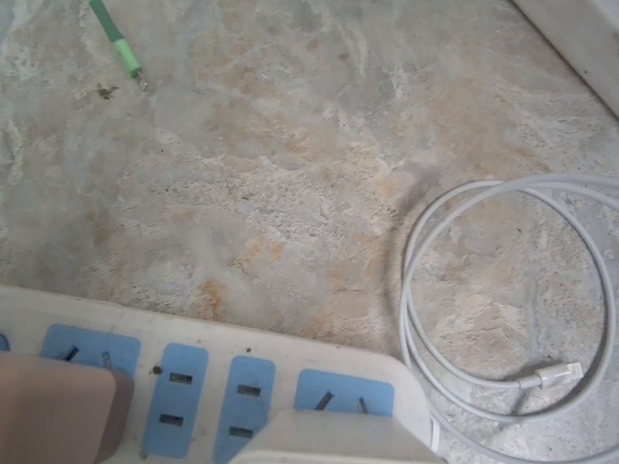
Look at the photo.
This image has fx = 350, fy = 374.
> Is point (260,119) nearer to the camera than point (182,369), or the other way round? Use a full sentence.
Depth-wise, of point (182,369) and point (260,119), the nearer is point (182,369).
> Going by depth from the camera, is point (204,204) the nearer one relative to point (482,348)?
No
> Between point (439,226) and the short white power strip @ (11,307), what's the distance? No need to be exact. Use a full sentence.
A string stretched from point (439,226) to the short white power strip @ (11,307) would measure 18 cm.
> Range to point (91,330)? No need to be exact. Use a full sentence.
Point (91,330) appears at a camera distance of 14 cm.
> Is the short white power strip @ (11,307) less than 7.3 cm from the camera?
No
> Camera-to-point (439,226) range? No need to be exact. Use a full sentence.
In camera coordinates, point (439,226) has a depth of 16 cm.
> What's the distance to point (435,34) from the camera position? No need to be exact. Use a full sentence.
Point (435,34) sits 19 cm from the camera.
